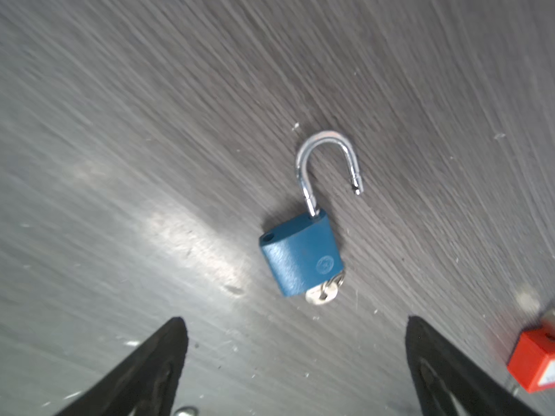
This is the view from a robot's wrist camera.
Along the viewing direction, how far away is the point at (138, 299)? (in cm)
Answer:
~14 centimeters
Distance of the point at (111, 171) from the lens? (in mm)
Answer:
~110 millimeters
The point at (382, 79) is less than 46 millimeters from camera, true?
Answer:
No
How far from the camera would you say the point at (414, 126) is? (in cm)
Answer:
~11 centimeters
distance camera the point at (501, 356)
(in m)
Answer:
~0.20 meters
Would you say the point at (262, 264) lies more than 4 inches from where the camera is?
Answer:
Yes
